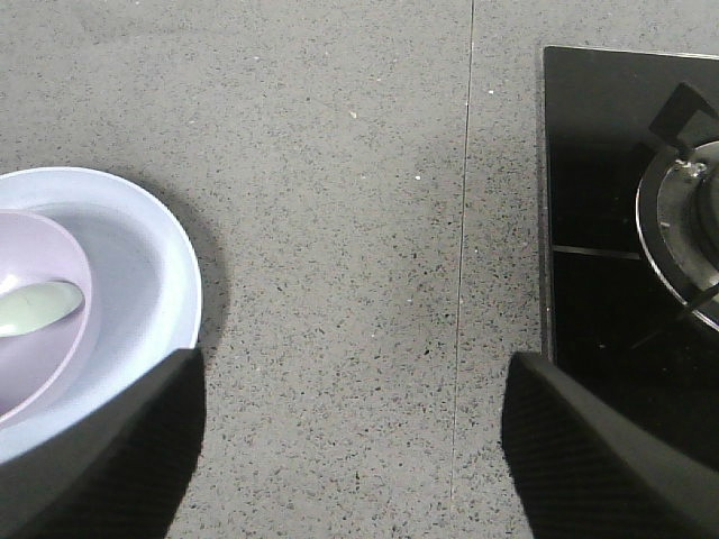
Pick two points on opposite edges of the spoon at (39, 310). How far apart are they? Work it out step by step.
Real size: about 2.9 cm
Edges: (31, 284), (45, 326)
Size in the image = sqrt((45 - 31)^2 + (326 - 284)^2) = 44 px
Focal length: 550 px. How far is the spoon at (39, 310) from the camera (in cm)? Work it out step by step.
Distance from the camera = focal length * real size / size in the image = 550 * 2.9 / 44 = 36.2 cm
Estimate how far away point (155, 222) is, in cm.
38.0
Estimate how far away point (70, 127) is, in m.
0.451
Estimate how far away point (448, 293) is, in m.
0.378
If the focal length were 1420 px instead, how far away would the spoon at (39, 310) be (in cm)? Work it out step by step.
Distance from the camera = focal length * real size / size in the image = 1420 * 2.9 / 44 = 93.6 cm
